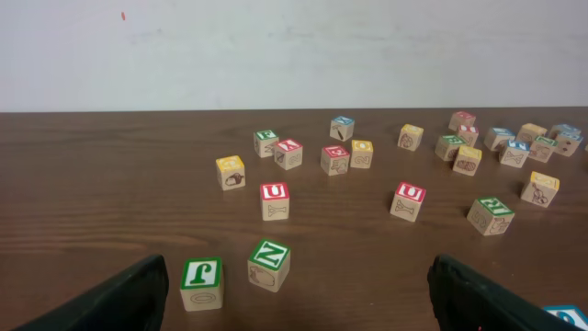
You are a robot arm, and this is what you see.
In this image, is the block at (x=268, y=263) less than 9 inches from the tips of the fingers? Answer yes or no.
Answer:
Yes
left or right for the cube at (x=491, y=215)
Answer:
right
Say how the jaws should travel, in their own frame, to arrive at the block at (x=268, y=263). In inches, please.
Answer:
left 0.9, down 4.5, forward 4.7
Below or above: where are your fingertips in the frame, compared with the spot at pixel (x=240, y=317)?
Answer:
Above
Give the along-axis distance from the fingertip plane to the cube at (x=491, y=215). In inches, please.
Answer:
7.6
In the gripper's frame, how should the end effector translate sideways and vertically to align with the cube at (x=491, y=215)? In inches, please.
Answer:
right 8.3, down 4.6
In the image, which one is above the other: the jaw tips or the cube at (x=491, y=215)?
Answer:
The cube at (x=491, y=215)
